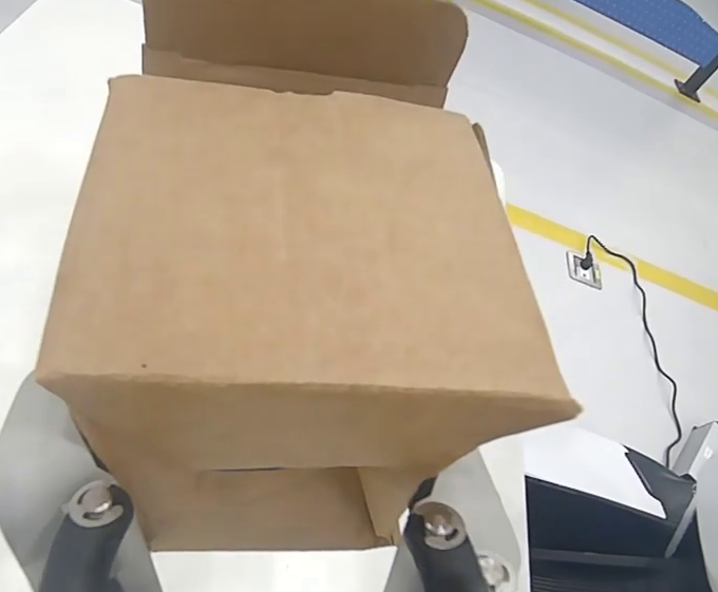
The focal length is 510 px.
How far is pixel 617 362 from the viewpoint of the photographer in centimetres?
158.5

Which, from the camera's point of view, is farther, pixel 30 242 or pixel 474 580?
pixel 30 242

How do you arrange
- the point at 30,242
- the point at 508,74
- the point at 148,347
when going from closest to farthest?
the point at 148,347 < the point at 30,242 < the point at 508,74

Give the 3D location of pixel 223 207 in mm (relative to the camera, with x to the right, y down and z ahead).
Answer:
(-23, -15, 87)

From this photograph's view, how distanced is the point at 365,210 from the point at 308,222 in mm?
11

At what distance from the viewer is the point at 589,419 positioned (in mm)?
1402

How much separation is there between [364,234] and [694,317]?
2.12 metres

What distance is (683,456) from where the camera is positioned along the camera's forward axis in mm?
1428

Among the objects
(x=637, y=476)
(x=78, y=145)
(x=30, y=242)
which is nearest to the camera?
(x=30, y=242)

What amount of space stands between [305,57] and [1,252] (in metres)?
0.35

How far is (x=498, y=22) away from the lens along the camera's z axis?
280.1 cm

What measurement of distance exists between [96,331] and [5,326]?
335 millimetres

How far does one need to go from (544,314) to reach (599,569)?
941 mm

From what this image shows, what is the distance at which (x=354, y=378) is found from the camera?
0.227 ft

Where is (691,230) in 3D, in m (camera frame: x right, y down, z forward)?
(1.290, -0.244, 2.240)

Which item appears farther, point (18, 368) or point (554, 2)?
point (554, 2)

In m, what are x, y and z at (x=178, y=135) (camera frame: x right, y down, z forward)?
(-0.034, -0.030, 0.098)

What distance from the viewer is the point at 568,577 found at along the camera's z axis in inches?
28.28

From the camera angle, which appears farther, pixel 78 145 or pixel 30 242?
pixel 78 145

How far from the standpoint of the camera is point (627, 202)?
85.90 inches

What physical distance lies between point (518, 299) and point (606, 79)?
317.2cm

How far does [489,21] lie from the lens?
9.107ft

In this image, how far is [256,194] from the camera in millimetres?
91
